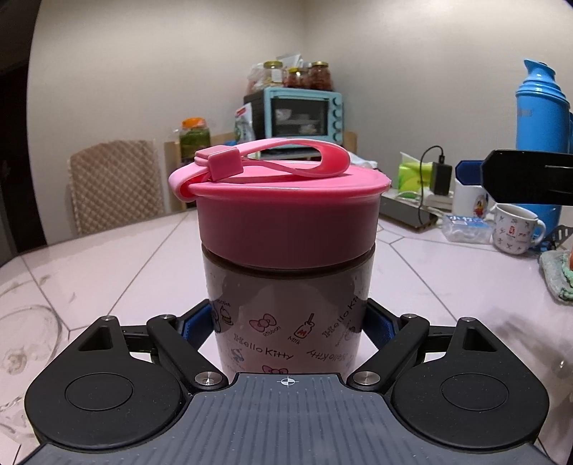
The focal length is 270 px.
Looking at this photo, is the point at 165,352 farther from the camera than the point at 106,63?
no
Which one is closer to the lens, the point at 166,123 or the point at 189,410, in this image?
the point at 189,410
Range to the point at 198,299 (cm)?
26.7 cm
Pick the nearer of the point at 99,78 and the point at 102,272.
the point at 102,272
What distance is there between the point at 189,410 and the point at 106,63 (cm)?
142.5 cm
If I drew a straight line from the point at 198,299 to the point at 165,352, how long would it be (cm)?
20.3 cm
Please compute the straight-line distance between the point at 166,123 and the point at 102,272. Use cm.
104.7 cm
